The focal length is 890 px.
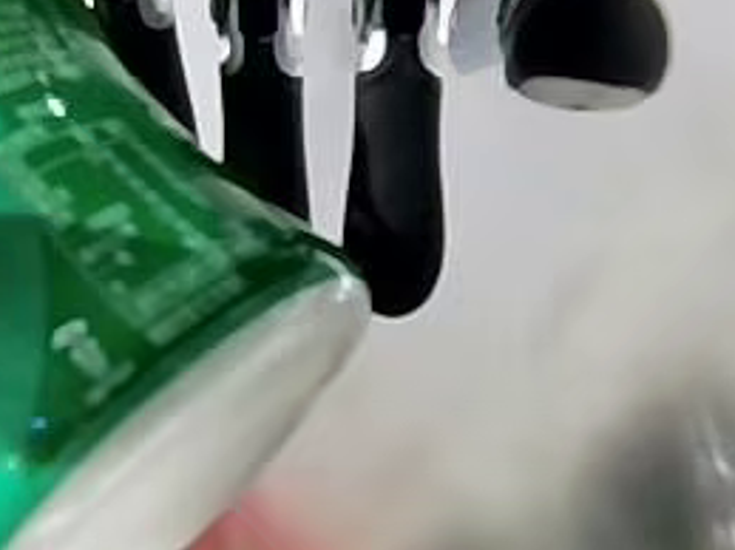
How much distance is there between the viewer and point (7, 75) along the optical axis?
4.26 inches

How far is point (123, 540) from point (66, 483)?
19mm

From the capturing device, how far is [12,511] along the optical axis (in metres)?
0.097

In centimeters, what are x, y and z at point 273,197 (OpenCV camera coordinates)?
(-1.5, -1.3, 14.3)

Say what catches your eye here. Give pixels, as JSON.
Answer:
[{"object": "green can", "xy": [46, 287]}]

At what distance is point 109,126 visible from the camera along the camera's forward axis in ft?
0.364

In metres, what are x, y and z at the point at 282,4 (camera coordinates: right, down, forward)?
(-0.014, -0.044, 0.143)

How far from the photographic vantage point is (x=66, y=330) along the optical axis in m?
0.099

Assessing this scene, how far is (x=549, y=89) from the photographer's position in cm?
10.8

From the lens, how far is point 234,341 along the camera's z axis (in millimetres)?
101

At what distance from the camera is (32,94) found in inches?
4.28

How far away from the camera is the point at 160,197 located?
0.108 m
